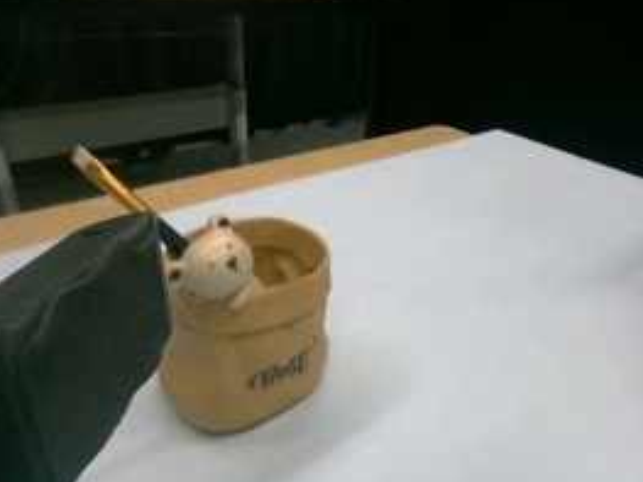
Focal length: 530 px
(1) The point at (424, 28) vs the point at (191, 187): how much deeper into the scene is the first? A rough figure will do.
Solution: 0.92 m
(2) What is the distance between the point at (248, 184) and the point at (424, 28), measured point to point? A rough figure will do.
Solution: 1.11 m
(3) what depth is the point at (453, 228) at
A rough figure will do.
Solution: 0.46 m
